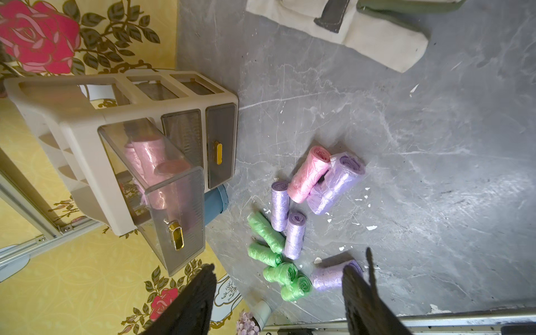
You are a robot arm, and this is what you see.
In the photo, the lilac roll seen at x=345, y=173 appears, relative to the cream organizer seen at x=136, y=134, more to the right.
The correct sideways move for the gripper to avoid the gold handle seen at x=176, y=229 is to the right.
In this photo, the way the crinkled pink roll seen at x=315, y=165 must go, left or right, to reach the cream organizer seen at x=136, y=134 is left.
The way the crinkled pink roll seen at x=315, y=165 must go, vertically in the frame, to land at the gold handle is down.
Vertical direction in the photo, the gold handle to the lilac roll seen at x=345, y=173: up.
